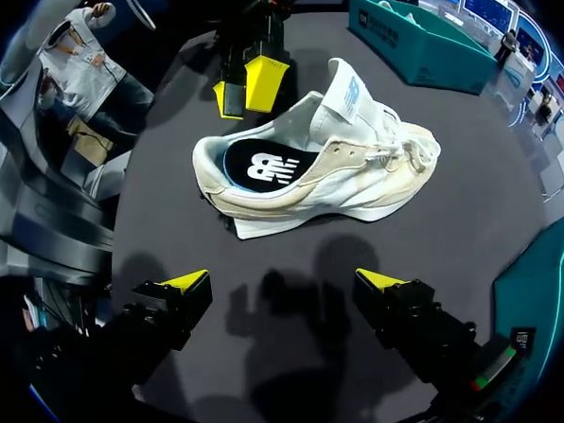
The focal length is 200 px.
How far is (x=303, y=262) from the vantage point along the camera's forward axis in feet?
0.723

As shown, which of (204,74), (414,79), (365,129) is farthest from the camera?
(204,74)

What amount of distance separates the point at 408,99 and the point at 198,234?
1.409ft

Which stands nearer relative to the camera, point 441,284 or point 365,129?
point 365,129

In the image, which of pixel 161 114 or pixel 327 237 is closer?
pixel 327 237

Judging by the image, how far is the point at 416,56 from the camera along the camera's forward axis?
23.2 centimetres

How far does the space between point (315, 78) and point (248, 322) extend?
42.2 centimetres

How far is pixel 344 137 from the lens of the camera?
0.429ft

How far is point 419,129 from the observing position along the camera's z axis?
0.189 meters

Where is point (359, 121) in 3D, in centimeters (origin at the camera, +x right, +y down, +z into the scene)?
(5.4, -6.2, 12.3)

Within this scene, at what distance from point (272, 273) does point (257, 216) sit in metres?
0.075

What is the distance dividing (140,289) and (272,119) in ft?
0.979

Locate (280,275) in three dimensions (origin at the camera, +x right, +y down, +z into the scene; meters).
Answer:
(-0.002, 0.073, 0.219)

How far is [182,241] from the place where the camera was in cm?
24.8

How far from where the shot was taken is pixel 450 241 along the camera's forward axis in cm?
19.5

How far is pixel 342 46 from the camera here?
37.3 centimetres

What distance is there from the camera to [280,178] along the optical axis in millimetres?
181

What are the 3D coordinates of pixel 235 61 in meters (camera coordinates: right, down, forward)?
(-0.044, -0.138, 0.143)

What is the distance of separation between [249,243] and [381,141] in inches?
7.10

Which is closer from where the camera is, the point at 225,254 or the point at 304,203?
the point at 304,203

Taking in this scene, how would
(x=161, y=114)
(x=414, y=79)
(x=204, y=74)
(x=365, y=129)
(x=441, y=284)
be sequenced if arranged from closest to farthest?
(x=365, y=129) → (x=441, y=284) → (x=414, y=79) → (x=161, y=114) → (x=204, y=74)

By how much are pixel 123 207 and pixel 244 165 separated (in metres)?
0.286

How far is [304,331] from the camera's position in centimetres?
19.3
